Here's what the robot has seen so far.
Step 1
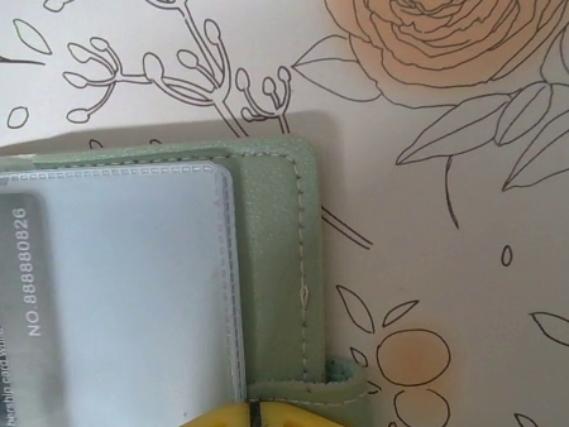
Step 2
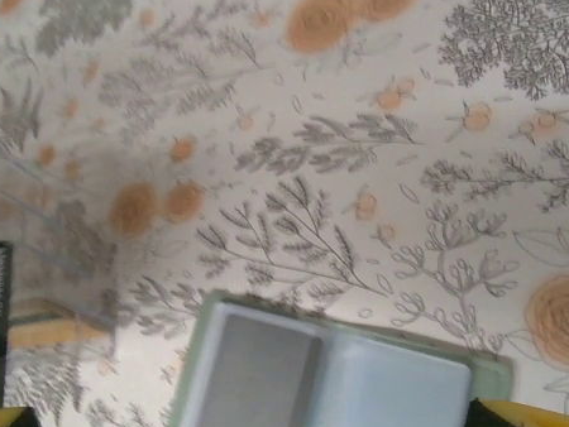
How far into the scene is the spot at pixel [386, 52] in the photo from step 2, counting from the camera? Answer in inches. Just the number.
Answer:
11.3
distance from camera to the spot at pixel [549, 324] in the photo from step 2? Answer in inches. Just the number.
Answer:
8.3
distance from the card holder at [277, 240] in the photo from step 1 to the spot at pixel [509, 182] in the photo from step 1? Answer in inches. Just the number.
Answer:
1.5
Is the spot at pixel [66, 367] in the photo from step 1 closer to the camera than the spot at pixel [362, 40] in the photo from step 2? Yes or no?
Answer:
Yes
